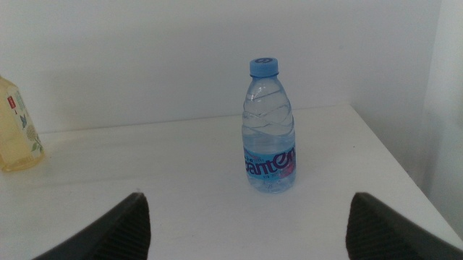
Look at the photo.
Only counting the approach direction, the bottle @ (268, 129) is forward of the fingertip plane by 9.8 in.
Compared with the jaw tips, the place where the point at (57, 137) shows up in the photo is higher.
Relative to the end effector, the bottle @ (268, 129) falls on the right.
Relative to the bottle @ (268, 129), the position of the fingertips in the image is lower.
